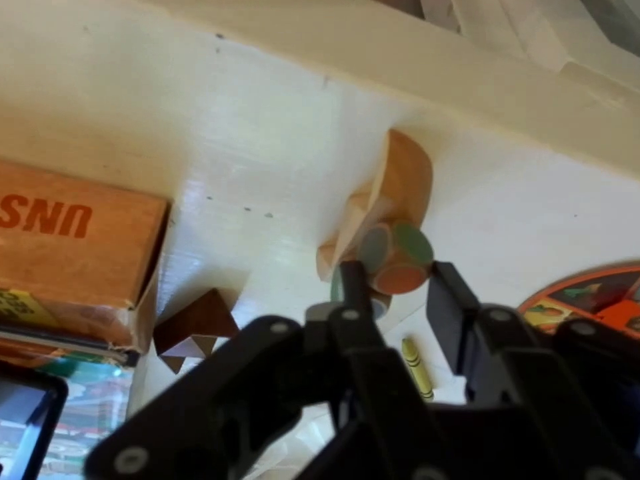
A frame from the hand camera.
Relative to the camera, the spot at (260, 88) sits at a depth of 16cm.
Along the camera's viewing axis, the spot at (191, 209) is 20cm out.
The estimated depth of the spot at (437, 108) from the camera is 16cm.
In this image, the depth of the spot at (356, 79) is roughly 15cm.
Of the pair the spot at (583, 200) and the spot at (596, 343), the one farther out is the spot at (583, 200).
In the real scene, the spot at (437, 108) and the spot at (583, 200) are separated by 7cm, point to point.
